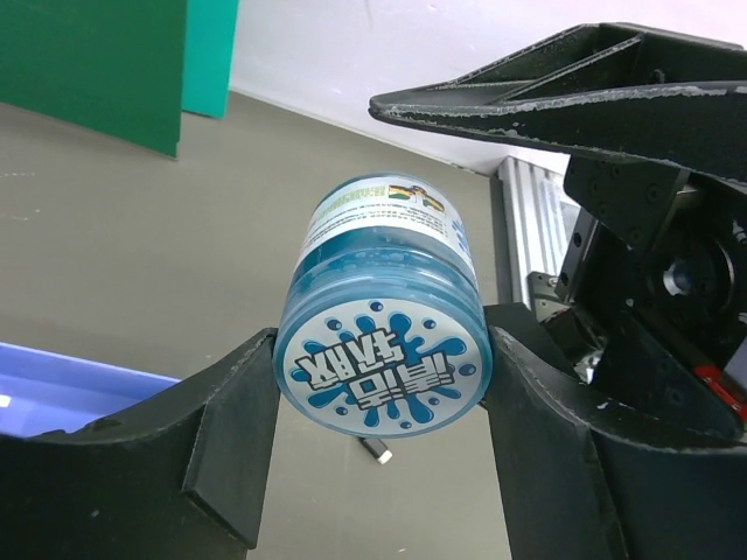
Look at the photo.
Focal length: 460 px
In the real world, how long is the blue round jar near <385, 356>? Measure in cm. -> 8.7 cm.
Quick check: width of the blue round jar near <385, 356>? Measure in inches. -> 2.3 in.
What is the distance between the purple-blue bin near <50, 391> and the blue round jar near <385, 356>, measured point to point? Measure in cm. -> 36.4 cm.
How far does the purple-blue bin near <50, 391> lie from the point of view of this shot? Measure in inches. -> 14.3 in.
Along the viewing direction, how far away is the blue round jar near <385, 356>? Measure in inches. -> 4.9 in.
